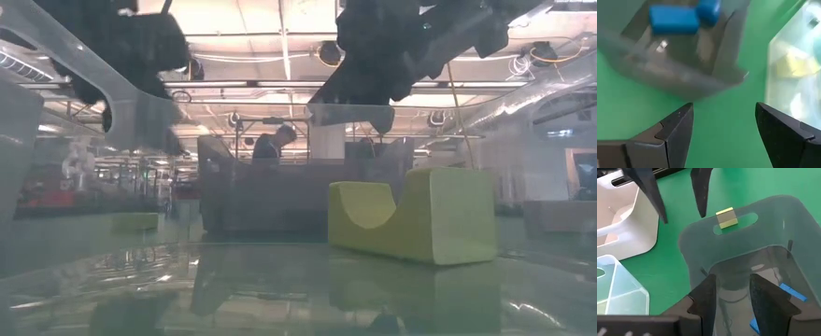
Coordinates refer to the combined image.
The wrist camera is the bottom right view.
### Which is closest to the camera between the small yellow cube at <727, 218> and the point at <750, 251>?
The small yellow cube at <727, 218>.

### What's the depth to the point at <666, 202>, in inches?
15.4 in.

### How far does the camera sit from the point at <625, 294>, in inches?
8.0 in.

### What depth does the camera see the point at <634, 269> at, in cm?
29.9 cm.

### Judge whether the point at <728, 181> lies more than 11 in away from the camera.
Yes.

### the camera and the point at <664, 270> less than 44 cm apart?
Yes.

